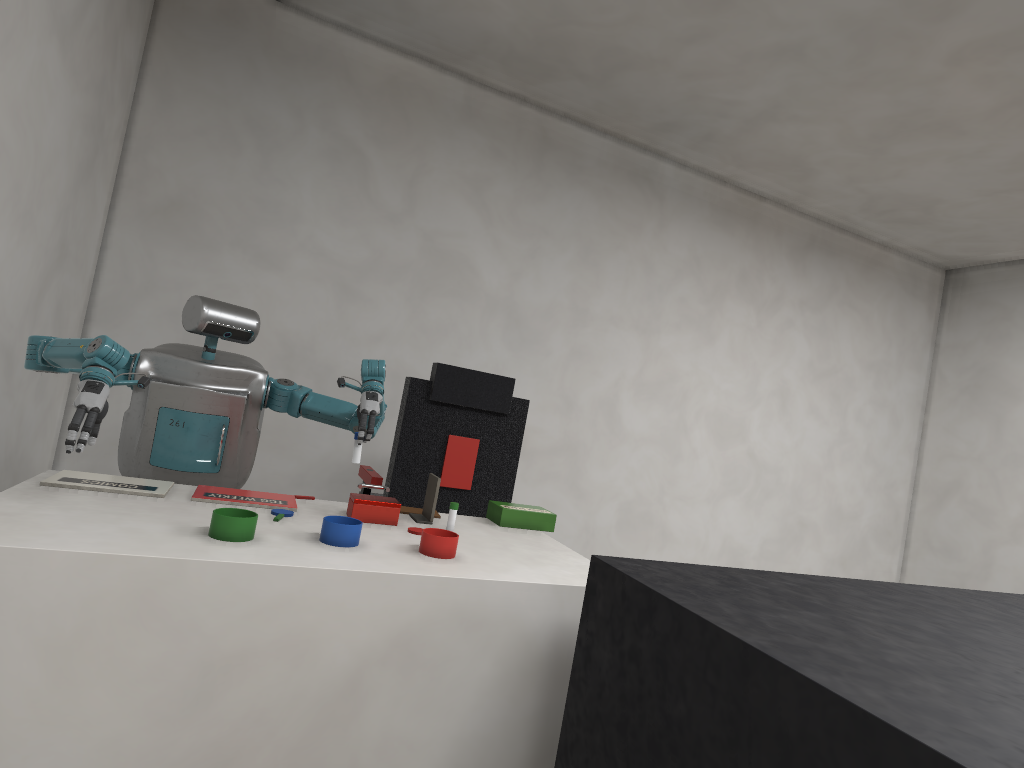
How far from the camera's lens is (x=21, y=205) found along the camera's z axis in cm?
197.4

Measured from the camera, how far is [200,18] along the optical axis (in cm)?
302.6

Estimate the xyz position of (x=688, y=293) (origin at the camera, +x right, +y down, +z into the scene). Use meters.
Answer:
(1.224, -0.628, 4.197)

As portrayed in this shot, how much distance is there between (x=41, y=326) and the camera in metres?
2.36

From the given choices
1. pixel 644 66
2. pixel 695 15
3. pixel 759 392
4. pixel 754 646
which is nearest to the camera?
pixel 754 646

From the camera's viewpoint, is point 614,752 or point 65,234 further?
point 65,234

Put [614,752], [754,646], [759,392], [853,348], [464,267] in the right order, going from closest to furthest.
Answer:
[754,646], [614,752], [464,267], [759,392], [853,348]

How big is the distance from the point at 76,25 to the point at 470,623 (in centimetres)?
241.6

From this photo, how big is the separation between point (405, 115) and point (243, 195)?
3.289ft

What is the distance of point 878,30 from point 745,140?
1.11 m

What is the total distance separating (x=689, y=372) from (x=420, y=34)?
2.67m

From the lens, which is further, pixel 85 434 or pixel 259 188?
pixel 259 188

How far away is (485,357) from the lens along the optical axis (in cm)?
364.2

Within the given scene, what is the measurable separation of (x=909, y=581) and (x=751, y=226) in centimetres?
324.6

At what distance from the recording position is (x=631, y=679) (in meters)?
1.06

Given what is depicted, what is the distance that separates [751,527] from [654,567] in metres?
3.62

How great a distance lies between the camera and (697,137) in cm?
375.9

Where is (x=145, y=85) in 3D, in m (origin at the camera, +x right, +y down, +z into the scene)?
(-1.783, -1.452, 2.943)

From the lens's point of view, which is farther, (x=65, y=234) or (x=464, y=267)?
(x=464, y=267)

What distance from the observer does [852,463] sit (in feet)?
15.90

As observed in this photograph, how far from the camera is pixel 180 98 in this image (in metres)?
3.00

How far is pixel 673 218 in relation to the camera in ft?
13.56

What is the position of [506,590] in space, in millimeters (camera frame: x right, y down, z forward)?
(-12, 457, 1340)
